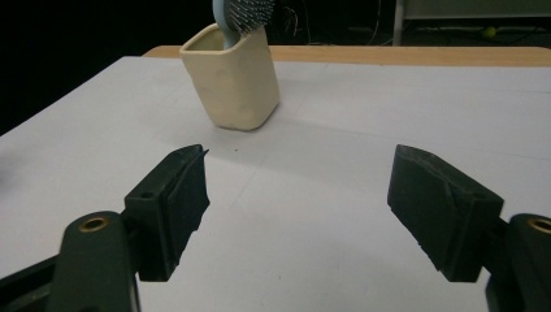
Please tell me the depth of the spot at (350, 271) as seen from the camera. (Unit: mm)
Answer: Depth: 209 millimeters.
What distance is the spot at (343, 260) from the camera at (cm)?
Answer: About 22 centimeters.
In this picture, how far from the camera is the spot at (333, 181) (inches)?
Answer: The camera is 11 inches from the spot at (333, 181).
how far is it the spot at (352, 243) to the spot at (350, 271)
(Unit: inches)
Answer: approx 1 inch
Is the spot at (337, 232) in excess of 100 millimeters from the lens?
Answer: Yep
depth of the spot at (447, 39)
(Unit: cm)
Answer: Approximately 169 centimeters.
